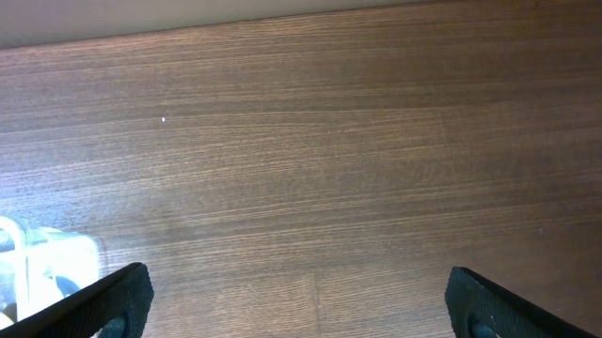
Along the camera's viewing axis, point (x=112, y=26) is 0.331 m out.
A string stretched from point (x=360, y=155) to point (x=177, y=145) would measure 0.193 m.
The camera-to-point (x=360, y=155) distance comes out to 0.327 m.
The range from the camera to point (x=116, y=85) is 0.327 m.
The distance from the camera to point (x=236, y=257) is 0.295 m.
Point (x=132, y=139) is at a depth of 0.315 m.
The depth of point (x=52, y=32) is 0.325 m.
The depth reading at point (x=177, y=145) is 0.317 m.
